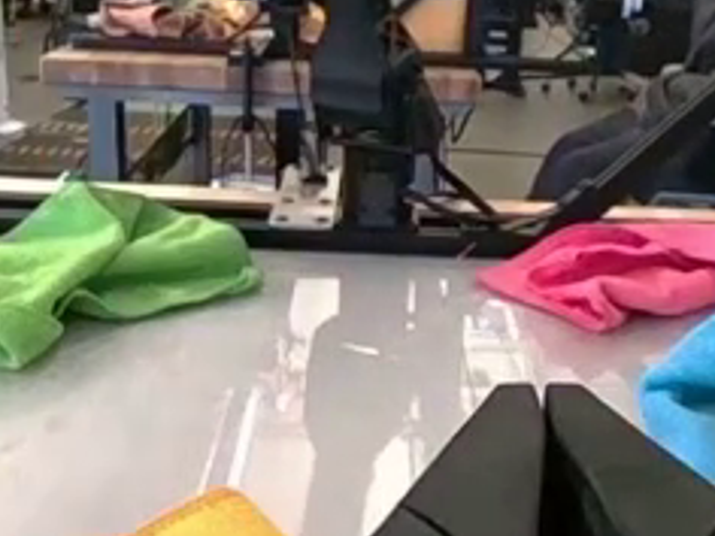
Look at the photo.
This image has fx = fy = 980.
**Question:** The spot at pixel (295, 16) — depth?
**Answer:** ~2.0 m.

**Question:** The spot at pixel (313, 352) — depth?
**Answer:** ~0.6 m.

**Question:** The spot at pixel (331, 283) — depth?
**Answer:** ~0.7 m.

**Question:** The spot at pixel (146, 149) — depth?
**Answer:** ~2.1 m.

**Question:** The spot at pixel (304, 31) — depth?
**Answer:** ~1.9 m.

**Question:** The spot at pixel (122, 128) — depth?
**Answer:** ~1.8 m.

